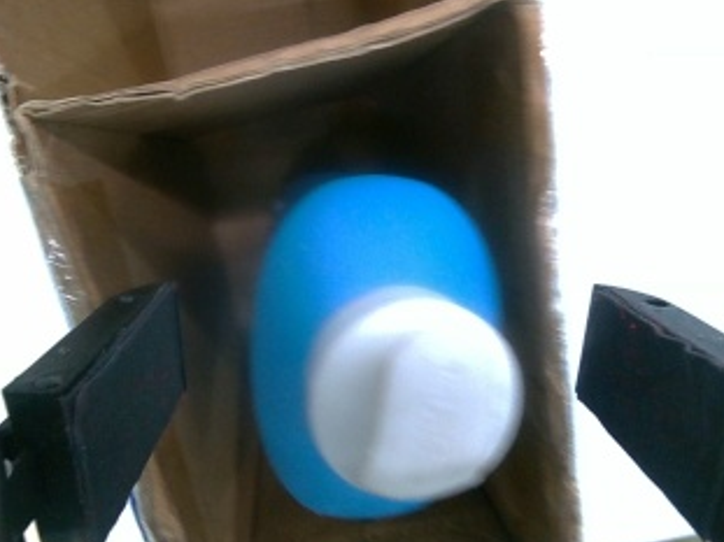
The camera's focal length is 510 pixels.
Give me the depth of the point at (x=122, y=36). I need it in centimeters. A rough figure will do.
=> 18 cm
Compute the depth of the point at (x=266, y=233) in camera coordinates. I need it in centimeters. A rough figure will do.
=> 26 cm
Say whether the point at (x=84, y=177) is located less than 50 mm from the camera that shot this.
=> no
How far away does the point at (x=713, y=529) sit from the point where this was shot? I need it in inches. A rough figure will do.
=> 3 in
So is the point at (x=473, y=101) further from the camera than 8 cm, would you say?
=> yes
